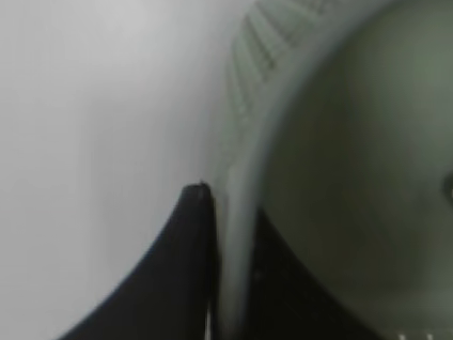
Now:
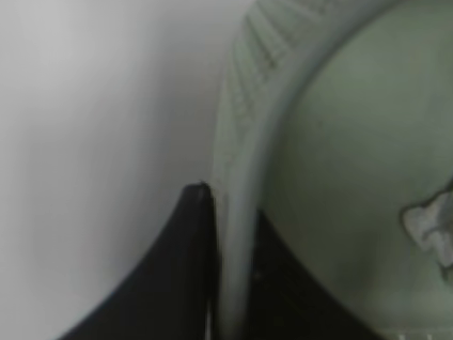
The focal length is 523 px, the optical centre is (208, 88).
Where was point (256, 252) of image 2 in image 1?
on the gripper
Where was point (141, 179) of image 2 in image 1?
[211, 145]
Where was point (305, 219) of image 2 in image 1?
[369, 174]
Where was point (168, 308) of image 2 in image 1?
on the gripper
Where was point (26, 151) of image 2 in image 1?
[107, 121]
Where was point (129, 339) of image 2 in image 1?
on the gripper
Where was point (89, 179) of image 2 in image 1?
[164, 146]
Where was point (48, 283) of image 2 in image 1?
[131, 243]
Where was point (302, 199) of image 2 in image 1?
[366, 154]
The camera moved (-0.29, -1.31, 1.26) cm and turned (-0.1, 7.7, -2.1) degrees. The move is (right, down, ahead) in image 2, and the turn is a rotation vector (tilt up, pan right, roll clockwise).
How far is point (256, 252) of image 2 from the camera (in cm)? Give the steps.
In image 1: it moves with the camera, so can't triangulate
Estimated depth ≈ 8.8 cm
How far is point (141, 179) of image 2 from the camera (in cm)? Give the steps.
In image 1: (211, 145)
Lens distortion: small
Corrected for the turn = (211, 145) rotated by (0.1, -7.7, 2.1) degrees = (138, 143)
Disparity in y = 143 − 179 = -36 px
Pixels from centre = 143 − 88 = 55 px
Depth = (focal length × move down − pixels from centre × move ahead) / disparity = (523 × (-1.31) − 55 × 1.26) / (-36) = (-685.13 − 69.3) / (-36) = -754.43 / (-36) = 21.0 cm
